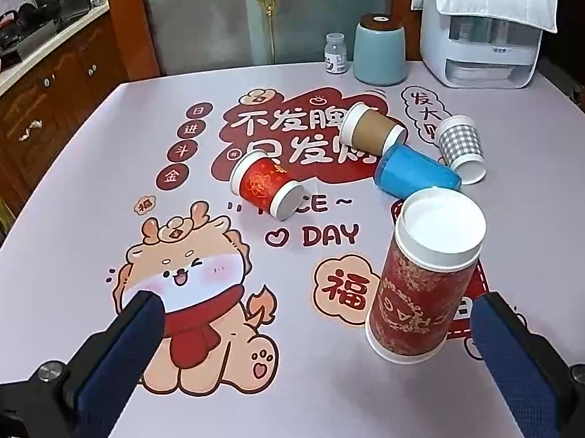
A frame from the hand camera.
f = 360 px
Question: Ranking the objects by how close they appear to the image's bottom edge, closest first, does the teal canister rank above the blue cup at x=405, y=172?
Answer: No.

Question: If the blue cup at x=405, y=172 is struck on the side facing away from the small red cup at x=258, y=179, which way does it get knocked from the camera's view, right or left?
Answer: Left.

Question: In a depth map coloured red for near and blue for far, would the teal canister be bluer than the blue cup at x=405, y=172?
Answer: Yes.

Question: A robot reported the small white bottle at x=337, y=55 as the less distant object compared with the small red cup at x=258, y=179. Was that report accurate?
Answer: No.

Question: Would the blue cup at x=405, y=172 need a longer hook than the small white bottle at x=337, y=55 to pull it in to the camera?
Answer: No.

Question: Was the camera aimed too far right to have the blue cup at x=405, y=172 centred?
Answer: No.

